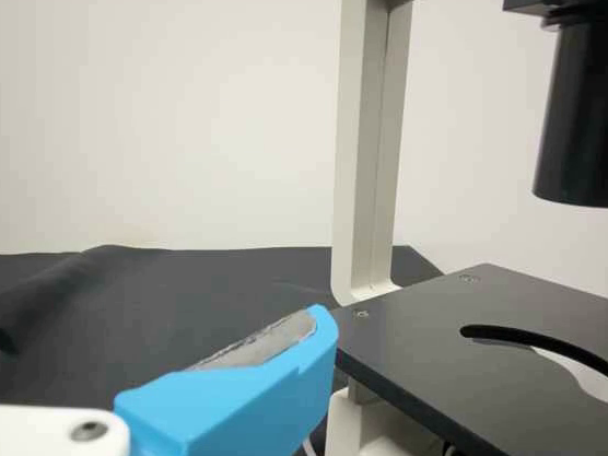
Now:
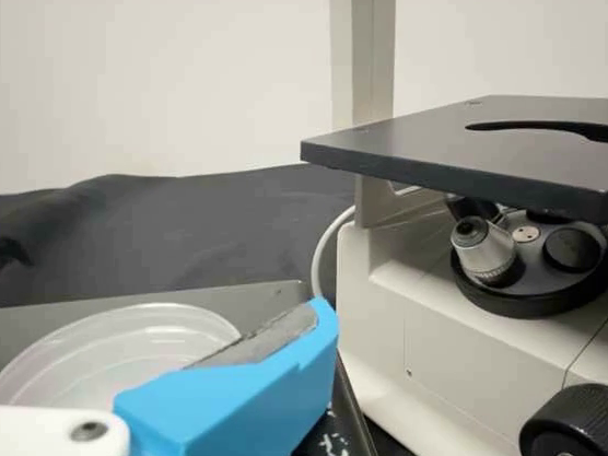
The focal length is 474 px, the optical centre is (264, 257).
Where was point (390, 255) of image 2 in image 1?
[382, 430]
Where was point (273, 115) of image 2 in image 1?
[274, 199]
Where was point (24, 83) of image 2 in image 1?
[33, 152]
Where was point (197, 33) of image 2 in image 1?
[206, 119]
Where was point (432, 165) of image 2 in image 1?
[428, 407]
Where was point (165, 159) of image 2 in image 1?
[164, 232]
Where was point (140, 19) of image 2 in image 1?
[152, 102]
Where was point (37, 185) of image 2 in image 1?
[33, 248]
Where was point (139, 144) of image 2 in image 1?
[139, 217]
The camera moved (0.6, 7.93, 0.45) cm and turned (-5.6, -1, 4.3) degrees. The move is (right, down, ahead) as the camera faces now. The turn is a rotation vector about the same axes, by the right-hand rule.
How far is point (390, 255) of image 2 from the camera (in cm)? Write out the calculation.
Same point in image 1: (382, 430)
Lens distortion: small
With the camera's turn undone = (382, 430) rotated by (5.6, 1, -4.3) degrees = (398, 371)
Shift in y = 371 − 255 = 116 px
Pixels from centre = 371 − 257 = 114 px
Depth = (focal length × move down − pixels from centre × move ahead) ÷ shift = (474 × 7.93 − 114 × 0.45) ÷ 116 = (3758.82 − 51.3) ÷ 116 = 3707.52 ÷ 116 = 32.0 cm
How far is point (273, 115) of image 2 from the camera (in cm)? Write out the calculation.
Same point in image 1: (274, 199)
Lens distortion: small
With the camera's turn undone = (274, 199) rotated by (5.6, 1, -4.3) degrees = (276, 150)
Shift in y = 150 − 115 = 35 px
Pixels from centre = 150 − 257 = -107 px
Depth = (focal length × move down − pixels from centre × move ahead) ÷ shift = (474 × 7.93 − (-107) × 0.45) ÷ 35 = (3758.82 − (-48.15)) ÷ 35 = 3806.97 ÷ 35 = 108.8 cm
